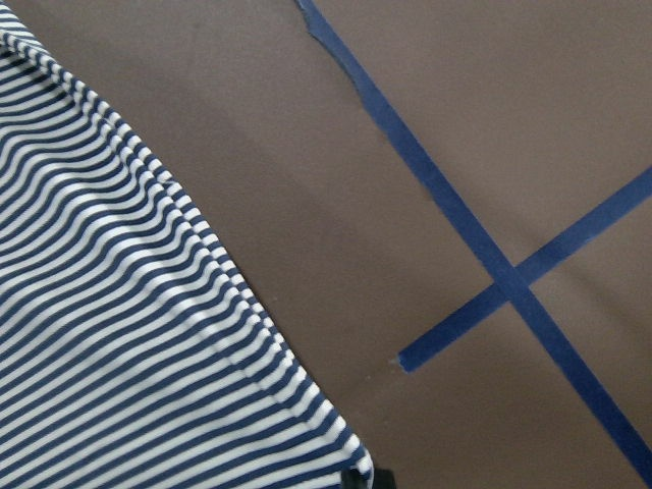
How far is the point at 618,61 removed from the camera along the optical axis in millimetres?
205

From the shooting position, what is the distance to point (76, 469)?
0.177 m

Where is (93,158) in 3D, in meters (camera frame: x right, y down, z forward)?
(-0.102, -0.037, 0.206)

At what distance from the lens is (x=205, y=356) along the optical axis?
179 millimetres

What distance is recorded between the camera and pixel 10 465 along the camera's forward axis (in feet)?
0.596

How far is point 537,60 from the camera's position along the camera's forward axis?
20.7cm

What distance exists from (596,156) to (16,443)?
266mm

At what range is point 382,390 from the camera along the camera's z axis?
20.6 cm

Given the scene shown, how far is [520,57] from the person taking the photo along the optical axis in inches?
8.16

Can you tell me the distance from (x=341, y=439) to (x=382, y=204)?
0.099 meters

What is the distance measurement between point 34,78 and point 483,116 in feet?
0.658

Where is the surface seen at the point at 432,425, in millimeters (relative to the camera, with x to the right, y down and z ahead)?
(46, 79, 204)

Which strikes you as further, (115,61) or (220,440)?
(115,61)

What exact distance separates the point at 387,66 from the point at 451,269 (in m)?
0.095

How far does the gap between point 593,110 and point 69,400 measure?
248 mm

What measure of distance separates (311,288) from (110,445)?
99mm

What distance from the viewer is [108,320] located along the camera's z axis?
187 mm

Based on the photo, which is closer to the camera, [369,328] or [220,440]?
[220,440]

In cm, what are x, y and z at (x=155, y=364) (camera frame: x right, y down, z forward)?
(-6.5, 4.6, 17.9)

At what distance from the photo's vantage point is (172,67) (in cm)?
21.7
